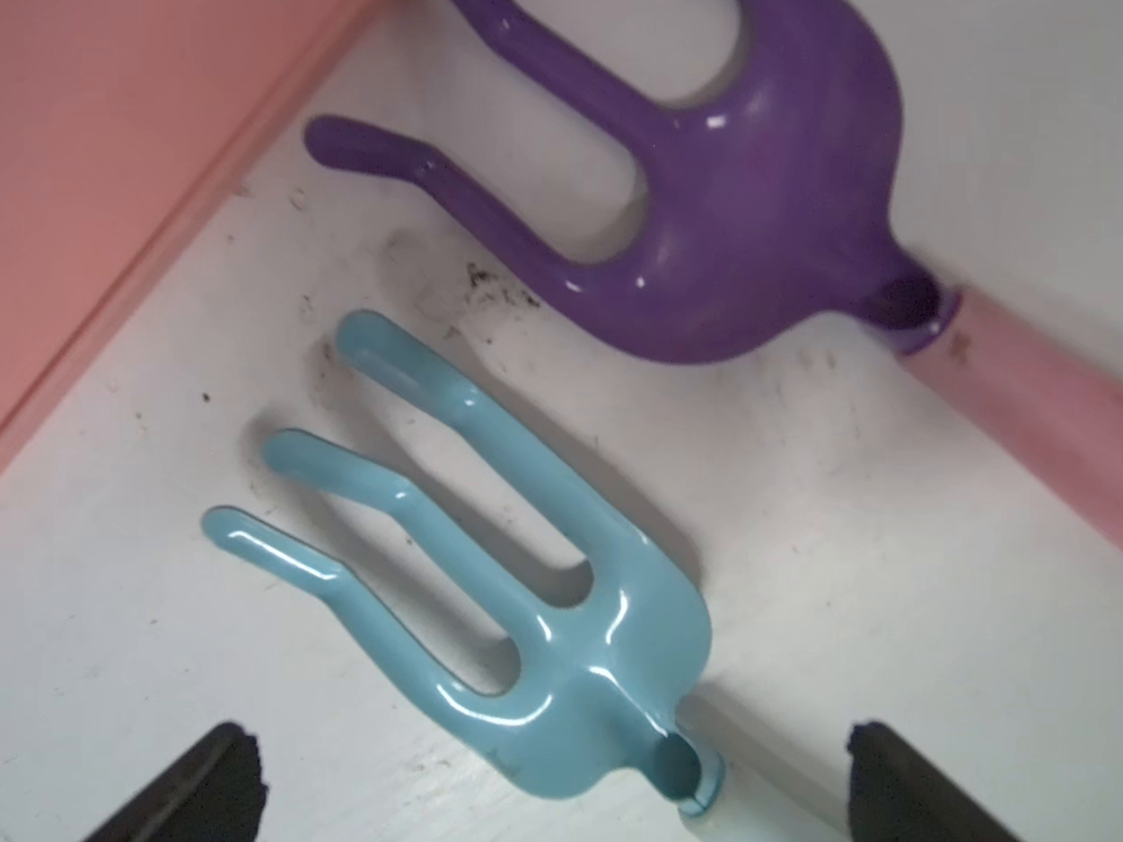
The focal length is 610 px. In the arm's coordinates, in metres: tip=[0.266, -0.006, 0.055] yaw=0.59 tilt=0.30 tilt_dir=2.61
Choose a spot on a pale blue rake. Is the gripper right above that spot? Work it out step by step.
Pale blue rake: pixel (574, 649)
Where the gripper would land: (572, 609)
Error right in the image ≈ 0.002 m
Error up in the image ≈ -0.008 m
Image right, in the arm's axes = (cos(yaw), sin(yaw)) = (cos(0.59), sin(0.59)) = (0.831, 0.556)
Image up, in the arm's axes = (-sin(yaw), cos(yaw)) = (-0.556, 0.831)
Move = error right · image right + error up · image up = 0.002 · (0.831, 0.556) + (-0.008) · (-0.556, 0.831) = (0.006, -0.006) m
Target = tip + move = (0.266, -0.006) + (0.006, -0.006) = (0.272, -0.012) m
Distance to move = √(0.006² + (-0.006)²) = 0.008 m
Lined up (within 0.02 m)? 0.008 < 0.02, so yes
